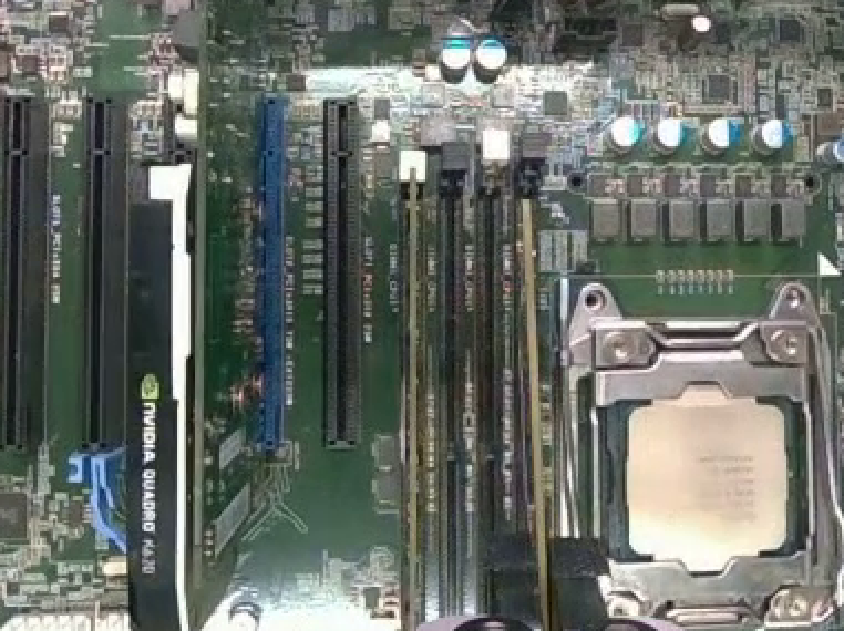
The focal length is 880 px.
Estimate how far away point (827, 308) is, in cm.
24.4
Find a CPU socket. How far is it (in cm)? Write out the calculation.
Pixel: (696, 423)
Opposite edges: (701, 319), (701, 629)
Size in pixels = 629 - 319 = 310 px
Actual size ≈ 8.2 cm
Distance = focal length · actual size / size in pixels = 880 · 8.2 / 310 = 23.3 cm
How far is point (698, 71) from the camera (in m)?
0.245
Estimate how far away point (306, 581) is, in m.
0.229
